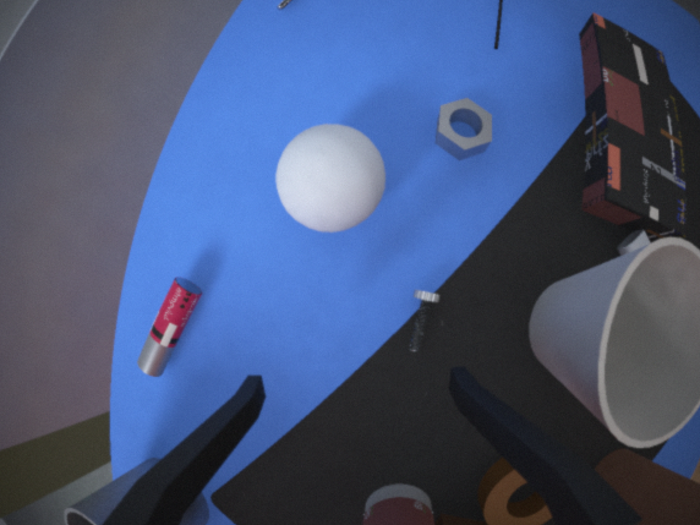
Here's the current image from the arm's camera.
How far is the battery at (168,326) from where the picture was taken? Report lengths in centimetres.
about 17.9 centimetres
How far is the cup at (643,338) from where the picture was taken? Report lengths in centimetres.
about 12.2 centimetres
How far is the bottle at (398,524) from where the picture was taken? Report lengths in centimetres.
about 12.9 centimetres
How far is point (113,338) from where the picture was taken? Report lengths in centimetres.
about 41.1 centimetres
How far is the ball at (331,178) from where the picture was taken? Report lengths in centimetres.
about 13.6 centimetres
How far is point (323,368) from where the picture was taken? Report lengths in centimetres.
about 18.4 centimetres
